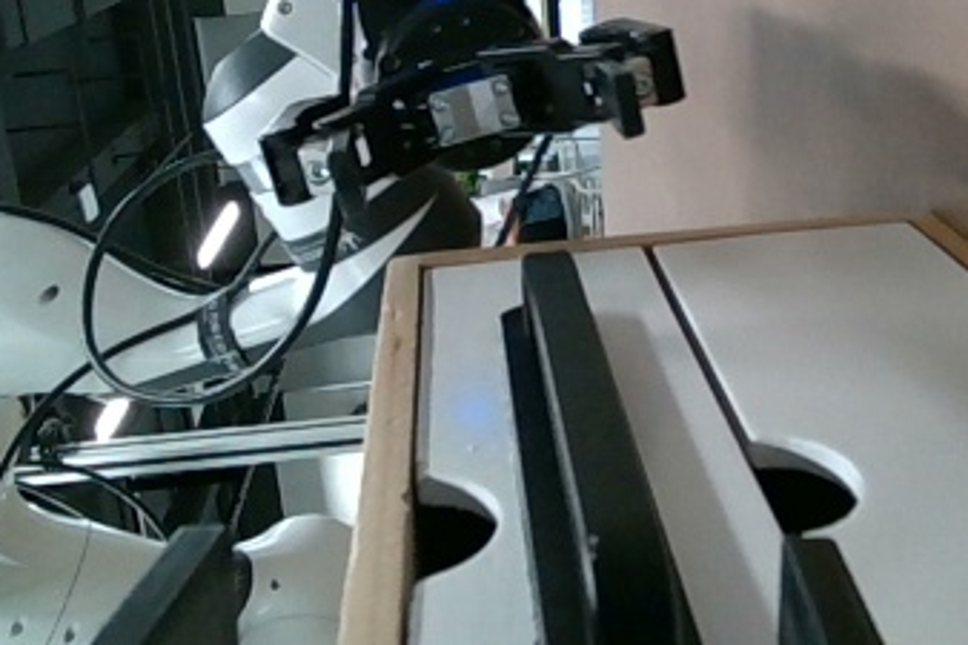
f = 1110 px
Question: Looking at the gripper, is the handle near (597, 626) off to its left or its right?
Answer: Right

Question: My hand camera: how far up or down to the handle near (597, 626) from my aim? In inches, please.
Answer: Down 0.3in

